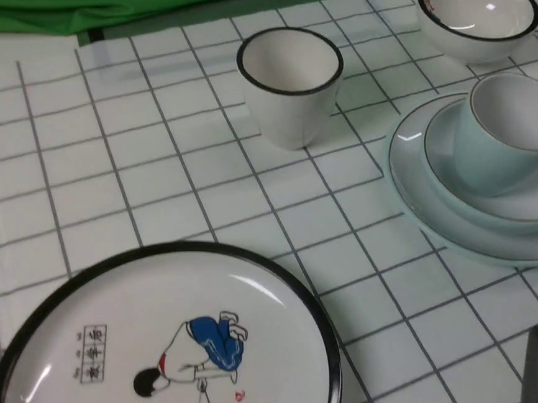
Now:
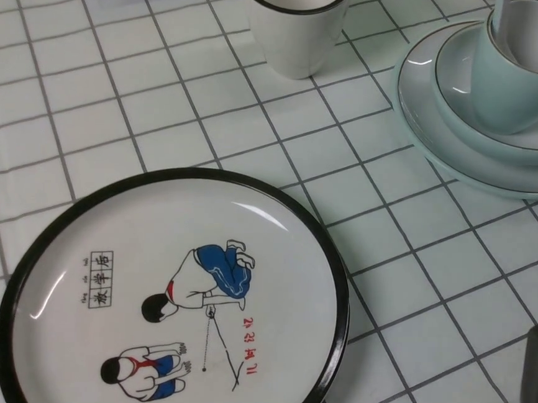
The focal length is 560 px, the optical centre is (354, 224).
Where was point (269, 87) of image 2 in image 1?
[264, 158]
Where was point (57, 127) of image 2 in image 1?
[55, 201]
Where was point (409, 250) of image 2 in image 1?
[401, 318]
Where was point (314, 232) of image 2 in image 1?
[305, 302]
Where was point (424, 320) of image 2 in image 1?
[417, 390]
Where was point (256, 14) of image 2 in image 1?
[251, 91]
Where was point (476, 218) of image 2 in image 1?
[468, 285]
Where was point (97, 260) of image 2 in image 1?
[90, 334]
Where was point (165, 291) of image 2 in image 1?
[157, 365]
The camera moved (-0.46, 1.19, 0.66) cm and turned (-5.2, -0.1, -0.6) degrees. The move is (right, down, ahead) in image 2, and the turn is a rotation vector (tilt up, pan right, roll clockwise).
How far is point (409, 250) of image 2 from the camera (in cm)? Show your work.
In image 1: (401, 318)
Lens distortion: small
Without the rotation = (401, 318) rotated by (5.2, 0.1, 0.6) degrees = (401, 267)
Shift in y = 267 - 250 = 17 px
Pixels from centre = 267 - 224 = 43 px
Depth = (focal length · move down - pixels from centre · move ahead) / shift = (560 · 1.19 - 43 · 0.66) / 17 = (666.4 - 28.38) / 17 = 638.02 / 17 = 37.5 cm
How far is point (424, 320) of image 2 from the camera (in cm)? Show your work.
In image 1: (417, 390)
Lens distortion: small
Without the rotation = (417, 390) rotated by (5.2, 0.1, 0.6) degrees = (415, 337)
Shift in y = 337 - 320 = 17 px
Pixels from centre = 337 - 224 = 113 px
Depth = (focal length · move down - pixels from centre · move ahead) / shift = (560 · 1.19 - 113 · 0.66) / 17 = (666.4 - 74.58) / 17 = 591.82 / 17 = 34.8 cm
